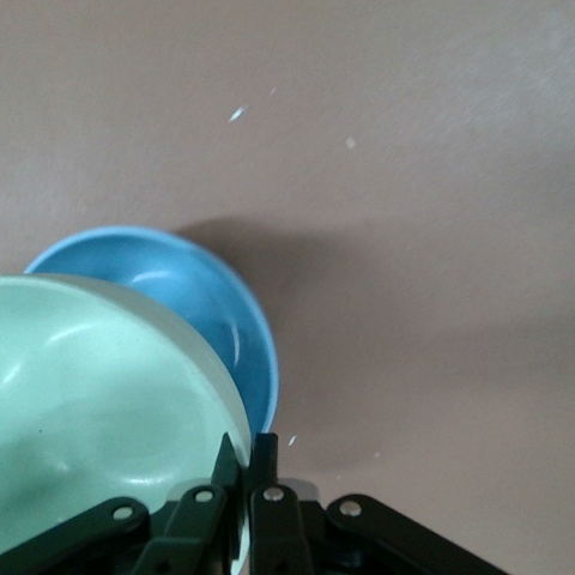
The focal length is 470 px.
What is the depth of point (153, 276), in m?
0.243
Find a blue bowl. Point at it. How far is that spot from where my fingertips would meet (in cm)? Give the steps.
Where the fingertips would meet: pixel (250, 458), depth ≈ 16.4 cm
Blue bowl: pixel (164, 266), depth ≈ 24.1 cm
Forward = object depth − fingertip depth = 24.1 − 16.4 = 7.7 cm
Right of the fingertips ≈ -5.0 cm
Down from the fingertips ≈ -7.2 cm
Straight-line distance = √(forward² + right² + down²) = √(7.7² + (-5.0)² + (-7.2)²) = 11.7 cm
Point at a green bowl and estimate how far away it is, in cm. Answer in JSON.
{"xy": [55, 395], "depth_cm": 18.6}
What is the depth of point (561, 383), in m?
0.240
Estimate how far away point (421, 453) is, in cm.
26.1
